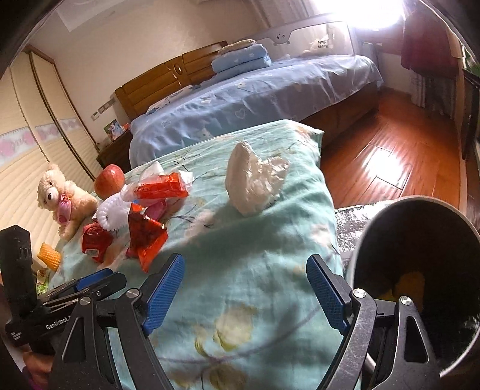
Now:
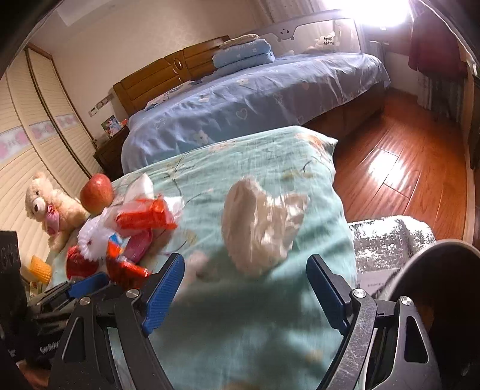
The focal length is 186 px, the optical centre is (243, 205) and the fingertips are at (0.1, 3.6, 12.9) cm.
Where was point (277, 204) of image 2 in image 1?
[265, 163]
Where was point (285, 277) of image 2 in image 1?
[274, 214]
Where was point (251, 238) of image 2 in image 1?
[247, 185]
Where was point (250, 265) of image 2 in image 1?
[247, 204]
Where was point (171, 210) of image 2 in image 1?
[184, 180]
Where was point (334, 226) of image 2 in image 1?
[312, 184]
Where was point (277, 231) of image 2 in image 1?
[265, 180]
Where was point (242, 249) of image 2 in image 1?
[240, 191]
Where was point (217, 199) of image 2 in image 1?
[220, 174]
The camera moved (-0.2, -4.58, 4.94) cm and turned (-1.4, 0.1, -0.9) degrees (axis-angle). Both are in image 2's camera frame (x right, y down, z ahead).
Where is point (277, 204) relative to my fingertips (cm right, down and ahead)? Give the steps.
In image 1: (265, 163)
Lens distortion: small
With the camera's turn undone = (265, 163) rotated by (1.4, -0.1, 0.9) degrees = (265, 159)
Disparity in y = 159 - 204 = -45 px
Pixels from centre = 159 - 205 = -46 px
Depth = (focal length * move down - pixels from centre * move ahead) / disparity = (186 * (-4.58) - (-46) * 4.94) / (-45) = (-851.88 - (-227.24)) / (-45) = -624.64 / (-45) = 13.9 cm
Right of the camera = (x - centre x) * depth / focal length = (277 - 243) * 13.9 / 186 = 2.5 cm
Down from the camera = (y - centre y) * depth / focal length = (204 - 205) * 13.9 / 186 = -0.1 cm
From the fingertips = (right, down, depth) - fingertips = (2.5, -0.1, 13.9) - (0.1, 3.6, 12.9) = (2.4, -3.7, 1.0) cm
Between the fingers? no
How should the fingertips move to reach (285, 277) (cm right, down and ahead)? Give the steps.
In image 1: (274, 214)
Lens distortion: too large to triangulate
Depth by eye ~ 12.1 cm
Right of the camera ~ 2.9 cm
Down from the camera ~ 5.1 cm
From the fingertips = (right, down, depth) - fingertips = (2.9, 5.1, 12.1) - (0.1, 3.6, 12.9) = (2.8, 1.5, -0.8) cm
Between the fingers? maybe
